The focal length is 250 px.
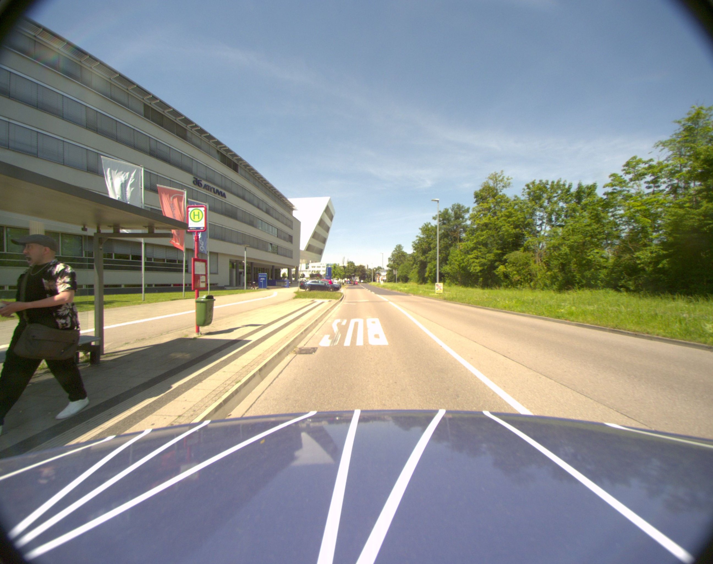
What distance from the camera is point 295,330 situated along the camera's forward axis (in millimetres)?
7472

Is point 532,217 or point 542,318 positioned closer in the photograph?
point 542,318

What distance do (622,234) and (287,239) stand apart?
49.4 m

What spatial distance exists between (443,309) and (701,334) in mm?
8750

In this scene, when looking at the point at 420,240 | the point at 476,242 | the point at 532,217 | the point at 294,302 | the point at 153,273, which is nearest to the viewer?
the point at 294,302

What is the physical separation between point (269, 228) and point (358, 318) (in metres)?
38.7

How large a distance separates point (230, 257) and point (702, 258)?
42191mm

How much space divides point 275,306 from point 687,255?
22.1 metres

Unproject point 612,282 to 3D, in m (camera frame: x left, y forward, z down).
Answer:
(-19.36, 19.03, -0.18)

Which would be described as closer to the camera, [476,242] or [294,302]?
[294,302]

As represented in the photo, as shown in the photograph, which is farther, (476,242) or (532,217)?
(476,242)

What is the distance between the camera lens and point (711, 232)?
11722mm

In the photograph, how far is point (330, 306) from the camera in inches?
561

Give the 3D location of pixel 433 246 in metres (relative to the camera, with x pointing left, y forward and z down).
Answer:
(-18.95, 62.78, -9.49)

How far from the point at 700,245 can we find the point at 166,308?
26.8m

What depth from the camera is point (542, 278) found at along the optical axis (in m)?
26.9

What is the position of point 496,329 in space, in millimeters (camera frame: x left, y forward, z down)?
(-4777, 8613, 1528)

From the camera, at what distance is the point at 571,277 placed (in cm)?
2129

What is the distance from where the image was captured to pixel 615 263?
62.1 ft

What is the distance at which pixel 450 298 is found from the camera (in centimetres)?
1864

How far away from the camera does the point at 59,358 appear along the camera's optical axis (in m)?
2.32

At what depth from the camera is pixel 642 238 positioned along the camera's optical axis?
1779 centimetres

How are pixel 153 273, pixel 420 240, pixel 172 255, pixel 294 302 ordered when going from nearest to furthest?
pixel 294 302 → pixel 153 273 → pixel 172 255 → pixel 420 240
